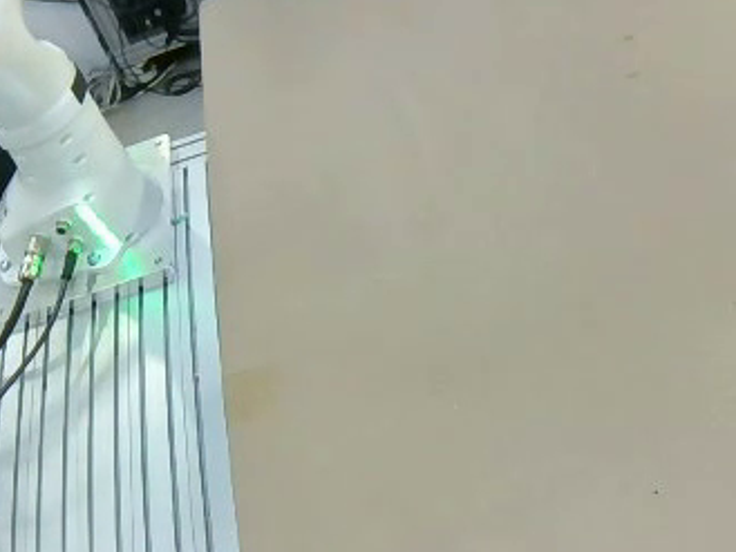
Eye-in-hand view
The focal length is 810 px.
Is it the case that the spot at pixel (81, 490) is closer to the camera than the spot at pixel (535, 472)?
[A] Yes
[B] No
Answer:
B
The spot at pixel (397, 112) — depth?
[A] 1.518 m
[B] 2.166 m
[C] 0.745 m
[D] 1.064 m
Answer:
C
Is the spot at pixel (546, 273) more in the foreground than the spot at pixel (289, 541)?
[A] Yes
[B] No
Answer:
B
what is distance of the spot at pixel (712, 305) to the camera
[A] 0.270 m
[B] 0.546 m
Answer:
B
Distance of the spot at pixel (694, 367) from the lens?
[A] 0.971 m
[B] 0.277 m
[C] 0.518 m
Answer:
C
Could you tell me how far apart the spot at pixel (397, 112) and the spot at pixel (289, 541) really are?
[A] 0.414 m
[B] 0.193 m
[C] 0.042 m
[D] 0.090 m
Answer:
A
